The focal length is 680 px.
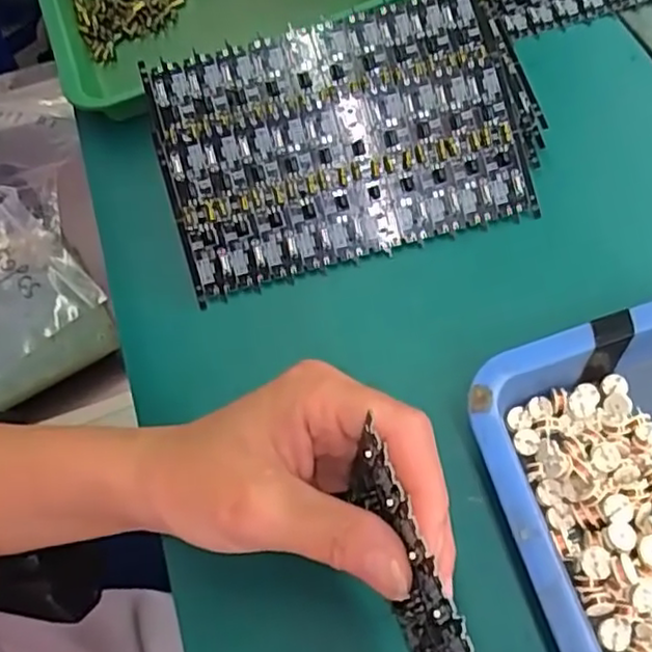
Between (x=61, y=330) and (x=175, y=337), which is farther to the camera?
(x=61, y=330)

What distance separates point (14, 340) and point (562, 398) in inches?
16.36

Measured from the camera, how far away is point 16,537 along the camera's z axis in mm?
278

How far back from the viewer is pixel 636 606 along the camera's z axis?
0.223 meters

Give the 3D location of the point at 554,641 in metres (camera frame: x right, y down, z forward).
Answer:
(0.073, 0.098, 0.215)

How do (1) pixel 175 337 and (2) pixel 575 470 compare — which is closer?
(2) pixel 575 470

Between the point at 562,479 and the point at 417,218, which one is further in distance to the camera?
the point at 417,218

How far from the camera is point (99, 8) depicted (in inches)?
16.81

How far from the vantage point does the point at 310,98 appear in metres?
0.315

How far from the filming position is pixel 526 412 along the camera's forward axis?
262mm

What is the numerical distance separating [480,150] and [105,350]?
340 mm

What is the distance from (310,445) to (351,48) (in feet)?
0.655

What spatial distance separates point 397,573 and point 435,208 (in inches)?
7.00

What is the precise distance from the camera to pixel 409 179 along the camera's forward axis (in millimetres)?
312

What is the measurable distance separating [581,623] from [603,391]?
88 millimetres

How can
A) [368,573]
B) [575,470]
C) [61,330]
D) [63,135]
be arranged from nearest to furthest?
1. [368,573]
2. [575,470]
3. [61,330]
4. [63,135]

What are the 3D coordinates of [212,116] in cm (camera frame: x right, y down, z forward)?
(-5.2, -9.9, 32.0)

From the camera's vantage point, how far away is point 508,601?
0.804ft

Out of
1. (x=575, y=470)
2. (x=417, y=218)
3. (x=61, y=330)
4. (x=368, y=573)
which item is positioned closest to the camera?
(x=368, y=573)

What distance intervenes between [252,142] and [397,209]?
7.3cm

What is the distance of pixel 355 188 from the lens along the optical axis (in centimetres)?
31.3

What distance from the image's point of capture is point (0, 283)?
0.539 meters

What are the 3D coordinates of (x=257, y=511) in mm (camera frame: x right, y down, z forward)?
(-19, 54, 206)
